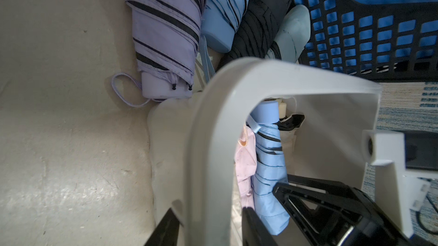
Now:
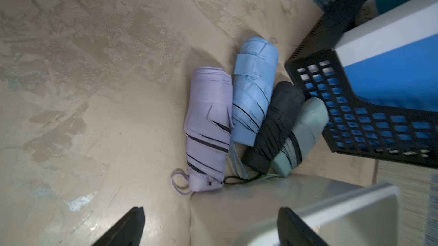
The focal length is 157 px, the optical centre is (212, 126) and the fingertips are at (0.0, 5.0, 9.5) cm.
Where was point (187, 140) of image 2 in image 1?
[132, 15]
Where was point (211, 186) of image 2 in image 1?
[176, 91]
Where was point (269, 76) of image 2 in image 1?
out of view
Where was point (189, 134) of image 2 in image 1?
out of view
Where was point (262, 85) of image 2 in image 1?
out of view
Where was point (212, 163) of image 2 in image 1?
[175, 52]
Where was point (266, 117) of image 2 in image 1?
[247, 11]
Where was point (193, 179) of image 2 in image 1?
[148, 80]
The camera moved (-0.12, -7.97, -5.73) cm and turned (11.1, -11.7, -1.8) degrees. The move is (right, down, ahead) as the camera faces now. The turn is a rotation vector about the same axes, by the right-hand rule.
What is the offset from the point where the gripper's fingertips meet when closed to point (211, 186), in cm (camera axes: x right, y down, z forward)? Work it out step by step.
Match in image 1: (176, 91)
Lens distortion: small, but non-square pixels can throw off triangulation
Depth by eye ≈ 21.7 cm
Right of the camera ≈ -0.1 cm
Down from the camera ≈ 7.7 cm
Offset = (right, down, depth) - fingertips = (-0.1, 7.7, 21.7) - (0.0, 5.0, 9.5) = (-0.1, 2.7, 12.2) cm
Between the fingers? no
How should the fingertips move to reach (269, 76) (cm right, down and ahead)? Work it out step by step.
Match in image 1: out of view, so can't triangulate
Depth by eye ≈ 24.5 cm
Right of the camera ≈ 9.0 cm
Down from the camera ≈ -7.3 cm
Offset = (right, down, depth) - fingertips = (9.0, -7.3, 24.5) - (0.0, 5.0, 9.5) = (9.0, -12.3, 15.0) cm
Between the fingers? no
